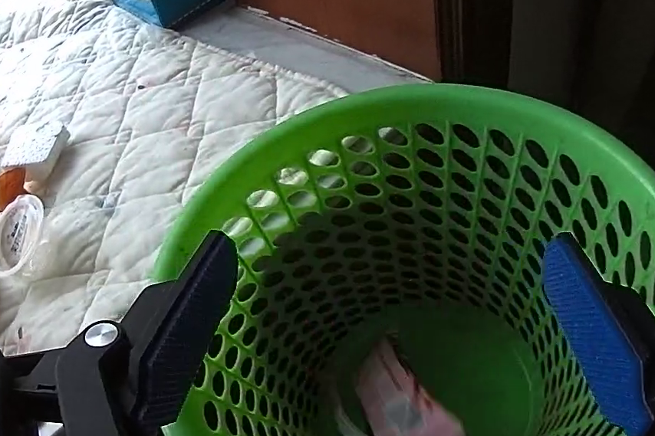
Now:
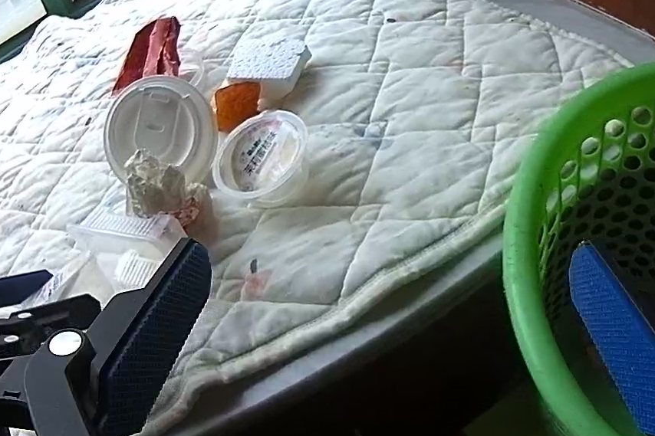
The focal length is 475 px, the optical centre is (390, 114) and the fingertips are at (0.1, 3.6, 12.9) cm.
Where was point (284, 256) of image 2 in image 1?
[38, 322]
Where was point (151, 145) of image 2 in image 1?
out of view
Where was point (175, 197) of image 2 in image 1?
out of view
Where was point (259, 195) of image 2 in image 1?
[14, 272]
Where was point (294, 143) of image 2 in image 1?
[35, 224]
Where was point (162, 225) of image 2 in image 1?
out of view
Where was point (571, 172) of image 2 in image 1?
[246, 226]
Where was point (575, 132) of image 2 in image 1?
[231, 190]
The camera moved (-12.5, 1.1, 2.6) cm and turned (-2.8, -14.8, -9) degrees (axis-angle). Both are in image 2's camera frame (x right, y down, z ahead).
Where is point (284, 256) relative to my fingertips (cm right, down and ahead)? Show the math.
In image 1: (38, 322)
Lens distortion: too large to triangulate
Estimated depth ≈ 26.2 cm
Right of the camera ≈ -6.1 cm
Down from the camera ≈ 8.3 cm
From the fingertips = (right, down, depth) - fingertips = (-6.1, 8.3, 26.2) - (0.1, 3.6, 12.9) = (-6.2, 4.7, 13.3) cm
Between the fingers? no
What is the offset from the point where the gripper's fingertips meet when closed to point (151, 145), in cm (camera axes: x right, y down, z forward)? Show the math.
In image 1: out of view, so can't triangulate
Estimated depth ≈ 31.3 cm
Right of the camera ≈ -17.3 cm
Down from the camera ≈ 2.3 cm
From the fingertips = (right, down, depth) - fingertips = (-17.3, 2.3, 31.3) - (0.1, 3.6, 12.9) = (-17.4, -1.3, 18.4) cm
Between the fingers? no
